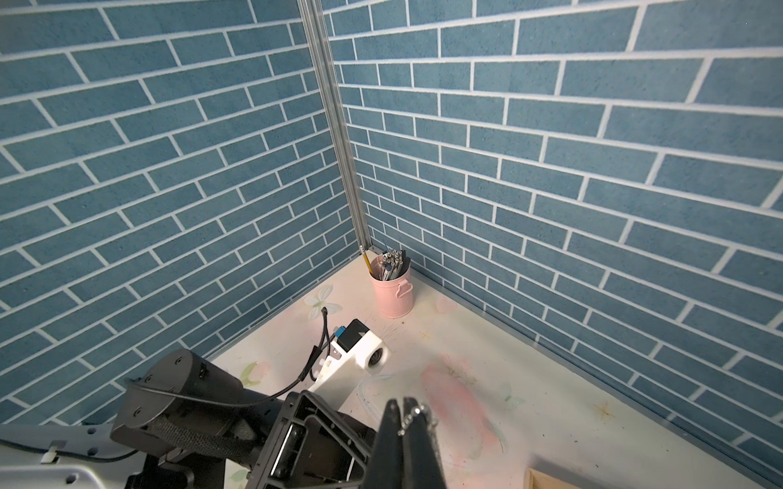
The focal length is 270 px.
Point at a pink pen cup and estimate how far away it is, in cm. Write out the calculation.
Location: (392, 291)
Edge pixels: (374, 289), (411, 283)
Apparent span = √((411 − 374)² + (289 − 283)²) = 37 px
True span ≈ 8.4 cm
Distance from the camera = focal length × true span / apparent span = 270 × 8.4 / 37 = 61.3 cm
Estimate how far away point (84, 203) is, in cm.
44.6
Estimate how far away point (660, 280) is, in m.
0.364
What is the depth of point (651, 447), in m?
0.424
